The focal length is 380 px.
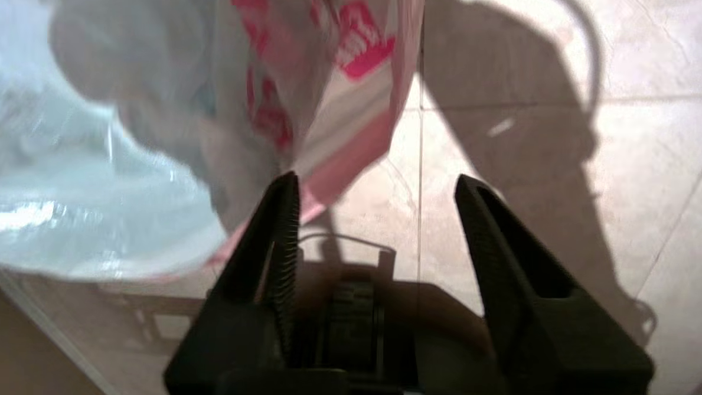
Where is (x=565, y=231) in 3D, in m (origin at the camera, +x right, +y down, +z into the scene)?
(0.267, 0.042, 0.467)

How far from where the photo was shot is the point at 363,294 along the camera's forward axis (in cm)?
52.8

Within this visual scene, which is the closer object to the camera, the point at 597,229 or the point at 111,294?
the point at 597,229

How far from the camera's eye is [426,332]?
596 mm

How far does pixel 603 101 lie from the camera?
1.220 ft

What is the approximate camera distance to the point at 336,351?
483 mm

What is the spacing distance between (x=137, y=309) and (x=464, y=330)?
0.553m

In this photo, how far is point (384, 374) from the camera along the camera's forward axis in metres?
0.470

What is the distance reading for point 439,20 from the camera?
1.131 ft

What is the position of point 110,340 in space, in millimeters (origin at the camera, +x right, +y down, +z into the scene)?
(-464, 276, 724)

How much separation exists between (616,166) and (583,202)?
0.053 metres

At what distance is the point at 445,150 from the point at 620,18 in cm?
19.1

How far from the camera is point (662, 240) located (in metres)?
0.460

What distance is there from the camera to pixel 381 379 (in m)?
0.460

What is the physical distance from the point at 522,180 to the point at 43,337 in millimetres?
888

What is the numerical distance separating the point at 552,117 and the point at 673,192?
0.178 meters

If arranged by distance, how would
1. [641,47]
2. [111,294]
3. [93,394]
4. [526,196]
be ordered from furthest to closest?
[93,394], [111,294], [526,196], [641,47]

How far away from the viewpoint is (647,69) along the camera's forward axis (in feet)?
1.150

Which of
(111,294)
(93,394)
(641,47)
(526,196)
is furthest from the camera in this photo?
(93,394)

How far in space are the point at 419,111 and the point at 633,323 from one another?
0.473 meters

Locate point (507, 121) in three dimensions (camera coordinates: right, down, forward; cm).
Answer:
(16.4, -7.9, 39.5)

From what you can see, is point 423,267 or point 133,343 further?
point 133,343

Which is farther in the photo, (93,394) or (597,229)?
(93,394)
